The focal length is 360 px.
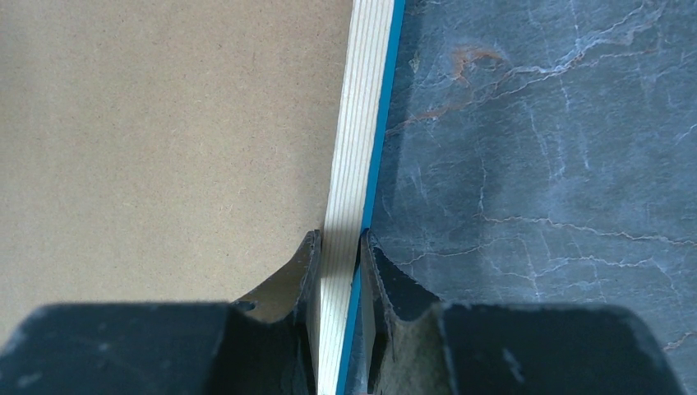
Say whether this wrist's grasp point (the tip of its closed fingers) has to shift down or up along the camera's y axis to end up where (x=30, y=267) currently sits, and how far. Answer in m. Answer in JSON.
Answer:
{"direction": "down", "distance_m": 0.025}

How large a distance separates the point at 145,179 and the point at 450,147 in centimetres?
15.1

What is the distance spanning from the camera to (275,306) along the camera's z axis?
2.88 inches

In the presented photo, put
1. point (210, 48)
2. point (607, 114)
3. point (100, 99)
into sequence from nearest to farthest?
1. point (607, 114)
2. point (210, 48)
3. point (100, 99)

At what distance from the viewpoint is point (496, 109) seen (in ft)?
0.443

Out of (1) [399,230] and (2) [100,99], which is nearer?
(1) [399,230]

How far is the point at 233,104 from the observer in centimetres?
15.8

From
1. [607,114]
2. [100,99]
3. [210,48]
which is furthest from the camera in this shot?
[100,99]

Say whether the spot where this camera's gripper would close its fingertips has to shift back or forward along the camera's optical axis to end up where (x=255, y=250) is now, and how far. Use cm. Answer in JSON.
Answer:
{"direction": "forward", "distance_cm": 2.3}

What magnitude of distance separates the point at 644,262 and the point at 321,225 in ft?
0.416

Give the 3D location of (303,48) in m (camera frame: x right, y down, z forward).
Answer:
(-0.018, -0.061, 0.144)

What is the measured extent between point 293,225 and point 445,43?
3.93 inches

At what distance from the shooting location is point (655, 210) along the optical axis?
0.416 ft

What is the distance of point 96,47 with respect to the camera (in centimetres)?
17.4

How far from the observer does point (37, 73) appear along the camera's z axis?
0.187 m

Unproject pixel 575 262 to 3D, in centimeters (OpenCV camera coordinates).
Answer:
(8.9, 2.5, 13.7)

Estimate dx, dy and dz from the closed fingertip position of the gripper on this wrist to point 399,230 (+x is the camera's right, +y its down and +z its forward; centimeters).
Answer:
(2.5, -0.3, 0.4)

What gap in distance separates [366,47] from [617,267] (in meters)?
0.126

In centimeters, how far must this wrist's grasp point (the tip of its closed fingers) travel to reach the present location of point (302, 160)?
3.9

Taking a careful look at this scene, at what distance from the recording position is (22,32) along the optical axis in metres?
0.184

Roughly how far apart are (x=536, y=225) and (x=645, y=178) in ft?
0.128

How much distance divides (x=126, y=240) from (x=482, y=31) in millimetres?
199

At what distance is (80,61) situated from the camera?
17.8 cm

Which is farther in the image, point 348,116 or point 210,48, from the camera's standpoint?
point 210,48

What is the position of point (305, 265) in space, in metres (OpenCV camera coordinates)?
(-0.012, 0.019, 0.102)

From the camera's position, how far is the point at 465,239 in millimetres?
147
